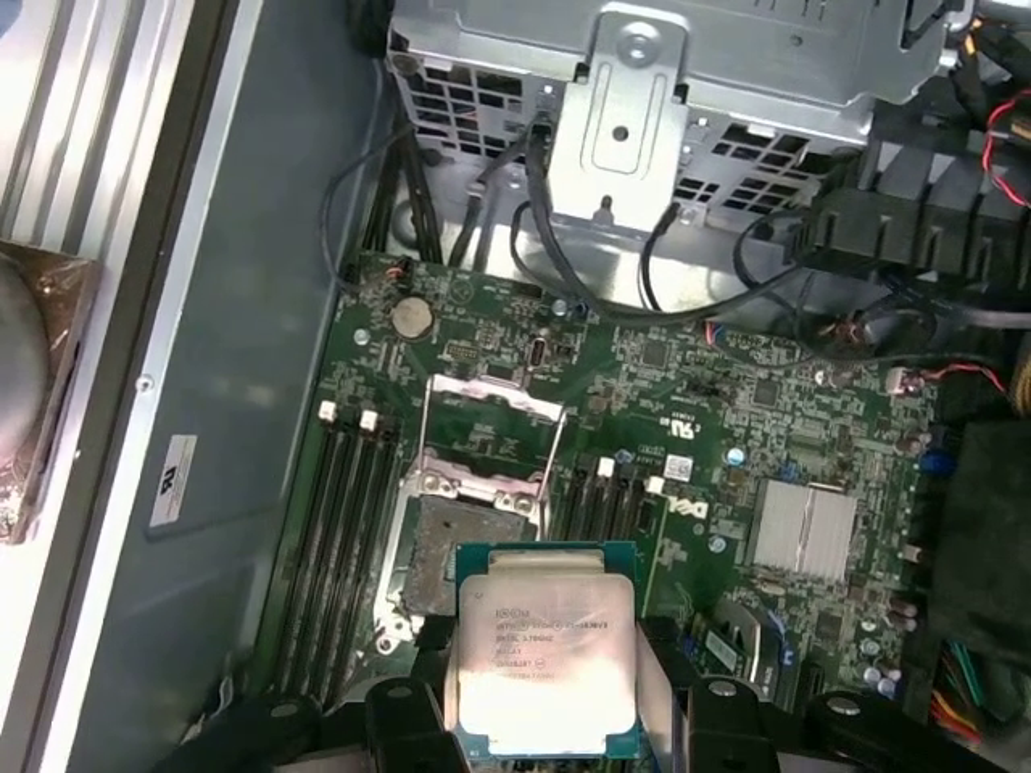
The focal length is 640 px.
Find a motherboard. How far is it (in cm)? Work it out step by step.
Pixel: (485, 411)
Edge pixels: (296, 467), (897, 591)
Span in the image = √((897 - 296)² + (591 - 467)²) = 614 px
Physical span ≈ 30.3 cm
Depth = focal length × physical span / span in the image = 640 × 30.3 / 614 = 31.6 cm
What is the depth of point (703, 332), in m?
0.321
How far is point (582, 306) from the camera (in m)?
0.320
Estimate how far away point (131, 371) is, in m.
0.173
